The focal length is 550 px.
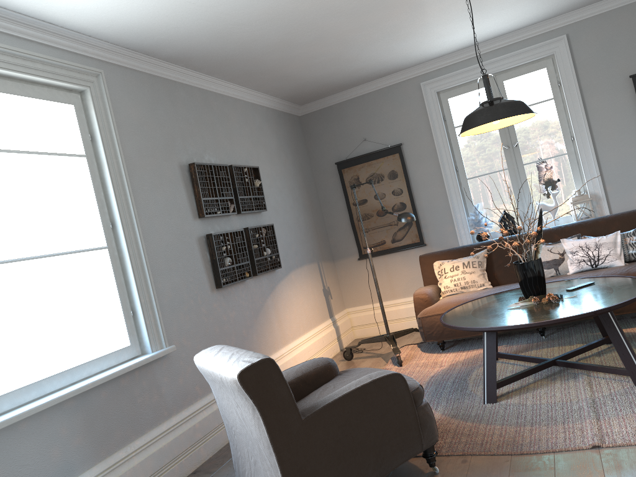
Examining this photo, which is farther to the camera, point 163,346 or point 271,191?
point 271,191

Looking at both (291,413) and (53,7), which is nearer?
(291,413)

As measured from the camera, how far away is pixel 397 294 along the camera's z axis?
20.1 ft

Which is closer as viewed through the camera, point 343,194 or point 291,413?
point 291,413

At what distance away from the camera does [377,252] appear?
242 inches

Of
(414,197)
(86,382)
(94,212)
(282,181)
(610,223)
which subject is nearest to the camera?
(86,382)

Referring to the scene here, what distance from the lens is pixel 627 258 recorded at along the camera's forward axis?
450 centimetres

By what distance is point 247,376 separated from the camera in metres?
2.21

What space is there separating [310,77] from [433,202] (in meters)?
1.85

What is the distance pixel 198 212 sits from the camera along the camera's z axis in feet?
13.5

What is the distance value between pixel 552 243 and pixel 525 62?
6.24 ft

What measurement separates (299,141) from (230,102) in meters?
1.41

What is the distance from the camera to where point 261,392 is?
2.22 m

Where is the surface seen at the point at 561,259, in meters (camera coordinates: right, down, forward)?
(2.06, 0.21, 4.66)

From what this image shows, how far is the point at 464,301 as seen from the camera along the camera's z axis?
461 centimetres

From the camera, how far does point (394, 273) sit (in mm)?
6117

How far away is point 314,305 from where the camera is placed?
5.63 meters

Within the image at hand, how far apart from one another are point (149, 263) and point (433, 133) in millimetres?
3463

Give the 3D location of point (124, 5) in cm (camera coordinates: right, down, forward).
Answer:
(-108, -129, 308)

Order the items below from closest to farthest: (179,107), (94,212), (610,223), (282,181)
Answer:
(94,212) → (179,107) → (610,223) → (282,181)

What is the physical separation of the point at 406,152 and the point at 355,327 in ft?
6.71

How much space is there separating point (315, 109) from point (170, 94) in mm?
2443

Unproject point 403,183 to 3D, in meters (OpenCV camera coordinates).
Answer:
(0.92, -0.56, 5.96)
